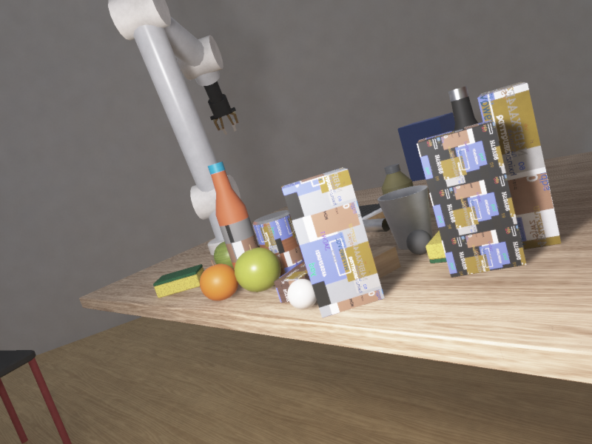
- camera to the box seen at (333, 241) distance pls
[inches]
- Its depth is about 23.5 in.
- camera to the bottle seen at (231, 215) distance pls
[inches]
- Its depth is about 34.7 in.
- camera to the point at (540, 191) distance pls
[inches]
- Its depth is about 23.8 in.
- camera to the ball seen at (418, 241) distance pls
[inches]
- Its depth is about 28.4 in.
